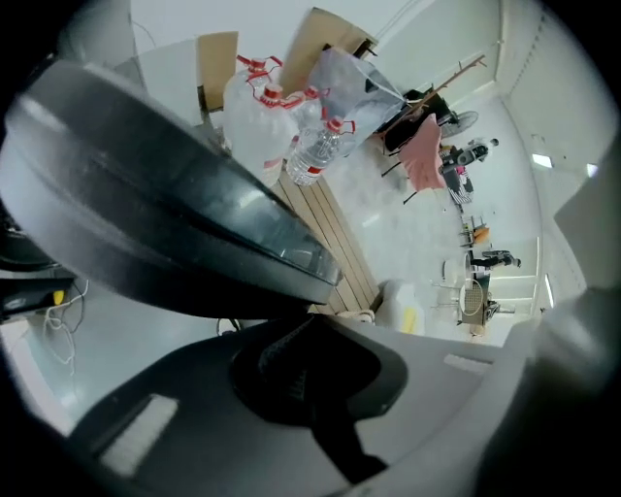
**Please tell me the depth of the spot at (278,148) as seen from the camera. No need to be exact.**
About 0.5 metres from the camera.

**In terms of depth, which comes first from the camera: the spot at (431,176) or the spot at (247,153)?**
The spot at (247,153), by the look of it.

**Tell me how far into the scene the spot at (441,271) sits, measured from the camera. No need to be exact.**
Somewhere near 2.1 metres.

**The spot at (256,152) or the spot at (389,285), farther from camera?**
The spot at (389,285), I'd say.

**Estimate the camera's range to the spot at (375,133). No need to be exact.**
Roughly 1.7 metres from the viewpoint.

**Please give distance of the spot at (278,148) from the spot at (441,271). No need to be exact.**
About 3.0 metres, straight-line.

